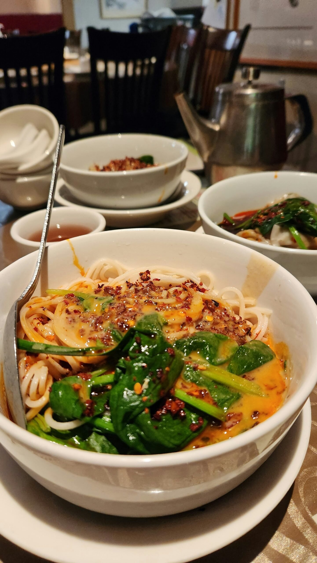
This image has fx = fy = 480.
Operator: how far is it the teapot lid at (250, 89) to the white saucer at (140, 214)
(in inches) No need to be exact. Digits only.
Robot: 9
Operator: The white ceramic bowl at (124, 181) or the teapot lid at (250, 89): which one's larger?
Robot: white ceramic bowl
Operator: Before I go further, how long is the white saucer at (140, 214)? (in inches) No need to be exact. Digits only.
Robot: 7
Operator: How far off is the white ceramic bowl at (124, 181) from whoever took this picture? (in inches) No need to be exact. Digits only.
Robot: 22
